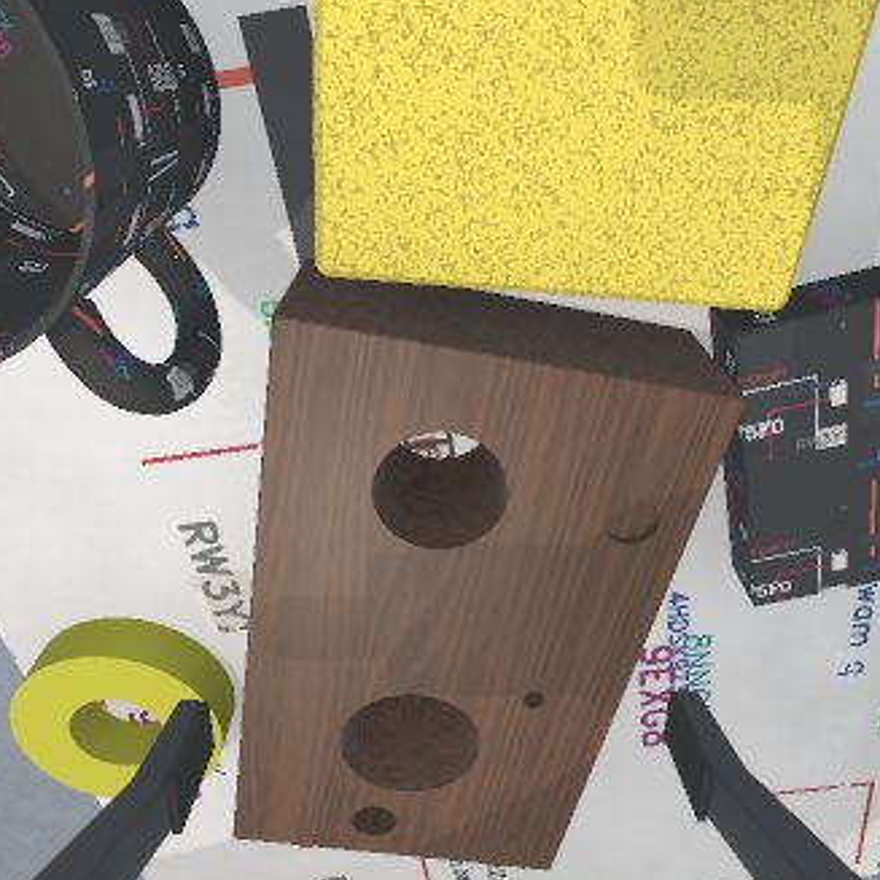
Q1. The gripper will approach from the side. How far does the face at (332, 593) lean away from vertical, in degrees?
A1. about 90°

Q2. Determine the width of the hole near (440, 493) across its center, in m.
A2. about 0.032 m

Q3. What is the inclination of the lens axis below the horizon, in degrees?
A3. about 63°

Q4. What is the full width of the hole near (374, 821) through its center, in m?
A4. about 0.014 m

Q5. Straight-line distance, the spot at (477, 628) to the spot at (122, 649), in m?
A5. about 0.122 m

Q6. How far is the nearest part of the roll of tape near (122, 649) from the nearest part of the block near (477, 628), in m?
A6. about 0.010 m

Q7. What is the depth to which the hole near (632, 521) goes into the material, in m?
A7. about 0.003 m

